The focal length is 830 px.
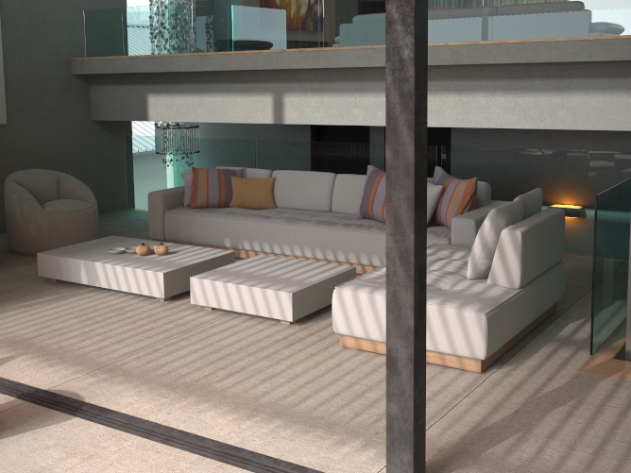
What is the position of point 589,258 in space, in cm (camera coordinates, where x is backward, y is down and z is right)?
(-780, 19, 250)

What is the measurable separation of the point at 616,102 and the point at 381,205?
83.2 inches

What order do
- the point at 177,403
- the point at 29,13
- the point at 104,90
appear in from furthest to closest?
the point at 104,90, the point at 29,13, the point at 177,403

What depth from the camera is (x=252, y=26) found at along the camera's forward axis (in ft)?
28.3

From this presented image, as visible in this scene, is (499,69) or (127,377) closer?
(127,377)

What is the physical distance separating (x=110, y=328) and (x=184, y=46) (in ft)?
14.3

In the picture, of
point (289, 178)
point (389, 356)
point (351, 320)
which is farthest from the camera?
point (289, 178)

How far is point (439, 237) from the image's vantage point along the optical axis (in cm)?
678

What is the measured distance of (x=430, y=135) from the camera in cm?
985

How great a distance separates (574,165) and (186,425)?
495 centimetres

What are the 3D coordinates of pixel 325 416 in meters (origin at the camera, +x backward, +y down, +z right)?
(-4.29, 0.91, 0.05)

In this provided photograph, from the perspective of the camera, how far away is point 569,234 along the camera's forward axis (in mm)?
7917

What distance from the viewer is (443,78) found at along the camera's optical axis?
774 cm

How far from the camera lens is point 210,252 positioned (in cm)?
699

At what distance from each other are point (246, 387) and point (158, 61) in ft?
17.8

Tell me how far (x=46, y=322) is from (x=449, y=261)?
9.43 feet

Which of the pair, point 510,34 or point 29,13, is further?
point 29,13

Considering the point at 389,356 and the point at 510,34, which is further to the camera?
the point at 510,34

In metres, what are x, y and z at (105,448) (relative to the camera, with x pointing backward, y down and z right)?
(-3.96, 1.00, -1.00)

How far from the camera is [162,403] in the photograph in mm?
4449

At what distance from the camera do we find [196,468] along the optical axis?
12.4ft

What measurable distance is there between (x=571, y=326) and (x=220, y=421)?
2.71m

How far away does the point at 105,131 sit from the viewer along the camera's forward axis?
10455 mm
